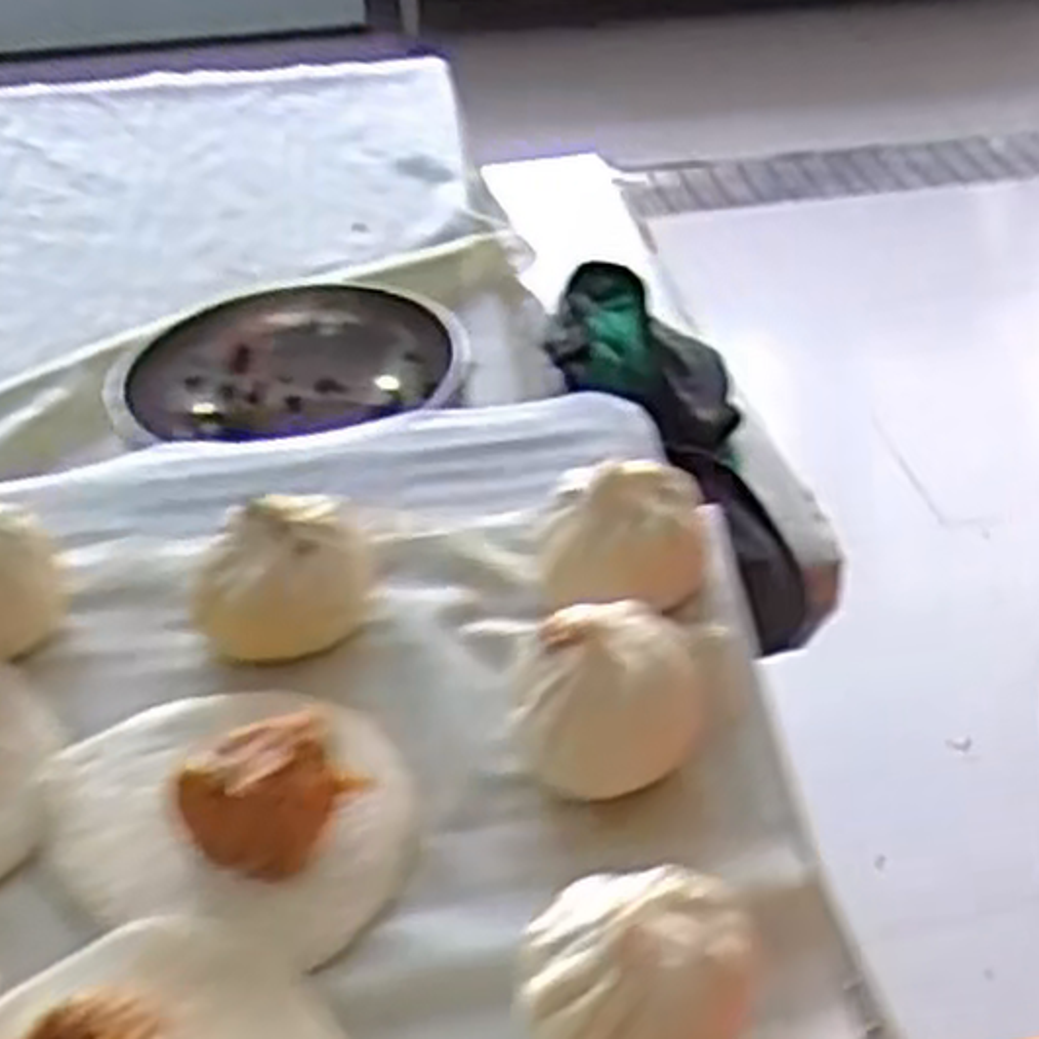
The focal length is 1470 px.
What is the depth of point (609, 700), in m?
0.40
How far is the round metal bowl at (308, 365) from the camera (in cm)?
65.8
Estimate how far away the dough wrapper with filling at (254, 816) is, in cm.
40.4
